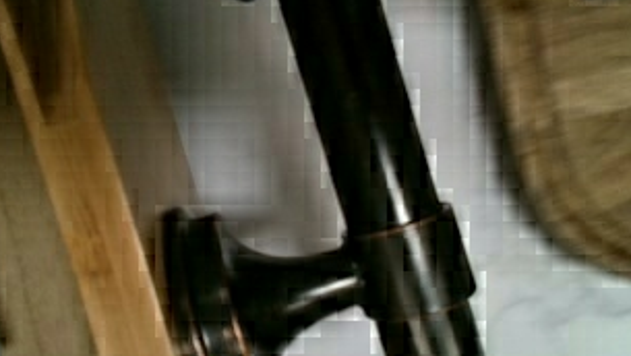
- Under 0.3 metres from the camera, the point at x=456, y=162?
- yes
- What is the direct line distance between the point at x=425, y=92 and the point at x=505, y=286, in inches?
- 2.9 inches
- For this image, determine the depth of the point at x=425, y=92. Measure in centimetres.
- 22.4 centimetres
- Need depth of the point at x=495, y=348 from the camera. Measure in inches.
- 9.1 inches
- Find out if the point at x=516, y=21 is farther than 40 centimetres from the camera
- no
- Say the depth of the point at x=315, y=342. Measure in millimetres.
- 226 millimetres
